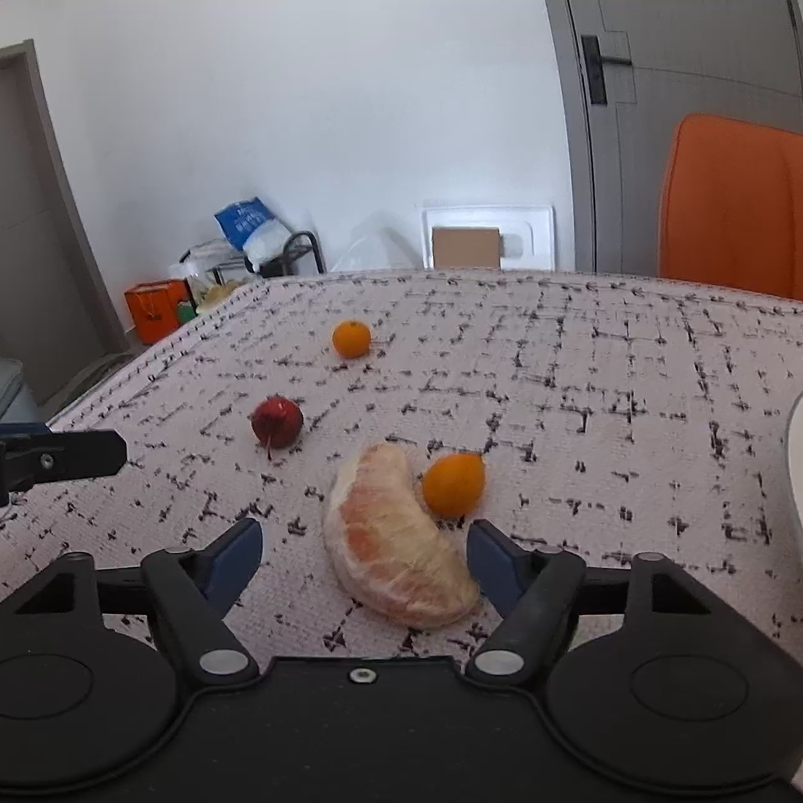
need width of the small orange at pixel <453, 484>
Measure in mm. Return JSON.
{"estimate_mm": 25}
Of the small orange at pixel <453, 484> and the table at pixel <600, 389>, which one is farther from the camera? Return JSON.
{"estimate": "table"}
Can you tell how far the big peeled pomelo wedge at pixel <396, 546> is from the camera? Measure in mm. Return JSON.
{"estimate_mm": 155}
